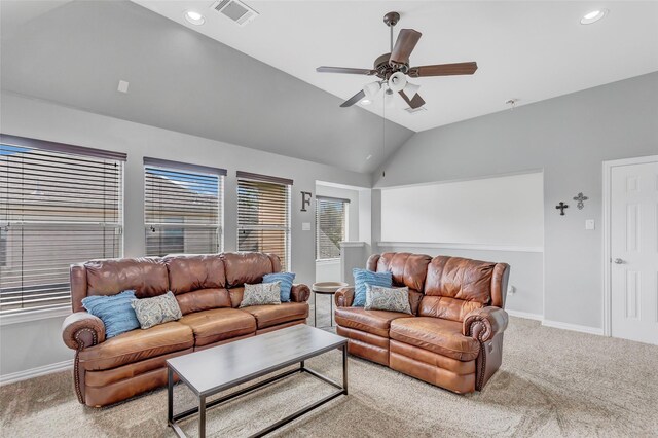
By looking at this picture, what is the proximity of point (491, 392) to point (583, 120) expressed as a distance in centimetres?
381

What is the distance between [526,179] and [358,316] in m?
4.06

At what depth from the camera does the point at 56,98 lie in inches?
120

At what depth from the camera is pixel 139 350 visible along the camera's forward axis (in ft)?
8.30

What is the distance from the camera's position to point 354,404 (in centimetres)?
247

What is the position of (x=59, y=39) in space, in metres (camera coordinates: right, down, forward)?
(-2.23, -1.48, 2.68)

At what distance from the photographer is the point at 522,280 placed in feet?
16.9

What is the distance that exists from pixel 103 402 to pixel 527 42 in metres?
4.82

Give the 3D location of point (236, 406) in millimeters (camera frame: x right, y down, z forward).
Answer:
(-693, 1413, 2441)

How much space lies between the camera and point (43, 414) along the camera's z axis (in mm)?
2357

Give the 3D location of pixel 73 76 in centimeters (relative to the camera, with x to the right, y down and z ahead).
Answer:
(-234, -130, 297)

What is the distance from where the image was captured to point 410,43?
7.65ft

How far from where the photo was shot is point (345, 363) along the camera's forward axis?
102 inches

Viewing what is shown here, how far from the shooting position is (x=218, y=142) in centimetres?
437

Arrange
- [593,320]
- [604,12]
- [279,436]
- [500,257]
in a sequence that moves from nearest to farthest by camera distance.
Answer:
[279,436], [604,12], [593,320], [500,257]

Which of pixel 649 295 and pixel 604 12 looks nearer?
pixel 604 12

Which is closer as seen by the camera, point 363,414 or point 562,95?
point 363,414

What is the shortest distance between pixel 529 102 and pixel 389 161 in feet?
8.43

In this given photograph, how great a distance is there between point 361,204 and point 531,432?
525 cm

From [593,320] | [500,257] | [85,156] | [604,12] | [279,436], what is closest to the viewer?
[279,436]

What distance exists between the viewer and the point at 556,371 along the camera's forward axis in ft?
10.1

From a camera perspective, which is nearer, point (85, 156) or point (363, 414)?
point (363, 414)

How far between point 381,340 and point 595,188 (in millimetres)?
3528
